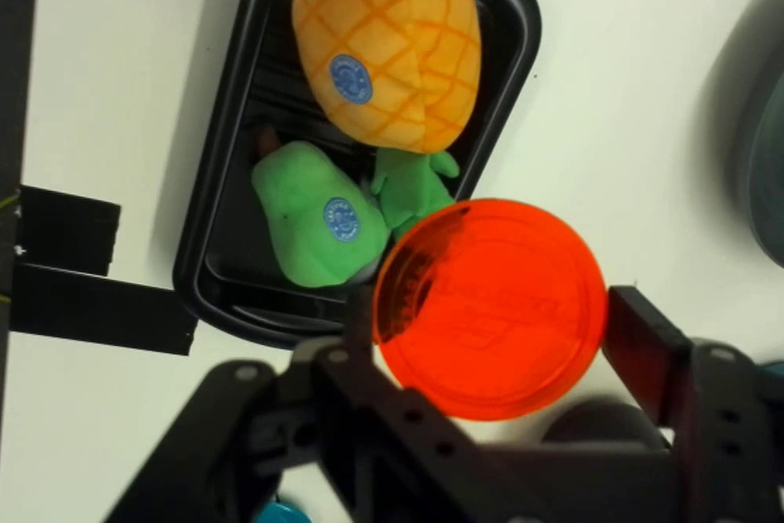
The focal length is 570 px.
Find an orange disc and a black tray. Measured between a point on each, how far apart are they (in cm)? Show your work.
Orange disc: pixel (502, 327), depth ≈ 16.3 cm
Black tray: pixel (228, 249), depth ≈ 35.1 cm
Difference in the image plane ≈ 12.9 cm
Depth difference = 35.1 − 16.3 = 18.8 cm
Straight-line distance = √(difference in the image plane² + depth difference²) = √(12.9² + 18.8²) = 22.8 cm
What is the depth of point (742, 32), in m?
0.363
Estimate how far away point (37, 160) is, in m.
0.305
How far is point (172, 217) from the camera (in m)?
0.338
